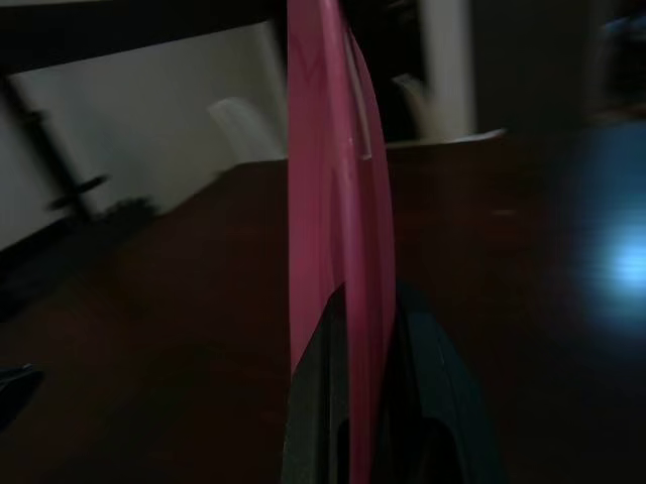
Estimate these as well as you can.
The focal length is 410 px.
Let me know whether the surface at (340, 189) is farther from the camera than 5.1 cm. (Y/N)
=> Y
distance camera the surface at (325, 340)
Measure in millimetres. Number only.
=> 79
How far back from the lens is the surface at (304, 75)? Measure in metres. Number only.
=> 0.165
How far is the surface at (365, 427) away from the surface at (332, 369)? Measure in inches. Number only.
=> 0.4
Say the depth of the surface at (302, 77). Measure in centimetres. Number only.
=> 16.8
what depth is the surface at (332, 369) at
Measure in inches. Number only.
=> 2.9
